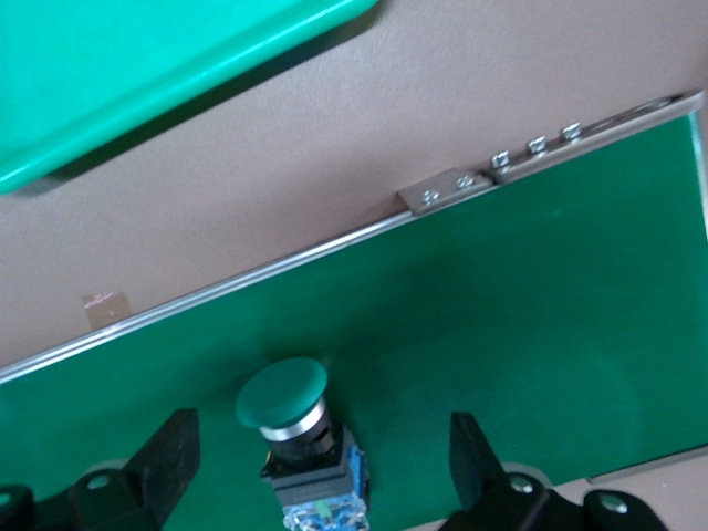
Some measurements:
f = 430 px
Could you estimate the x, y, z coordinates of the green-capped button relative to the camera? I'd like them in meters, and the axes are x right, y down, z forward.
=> (-0.031, 0.053, 0.181)
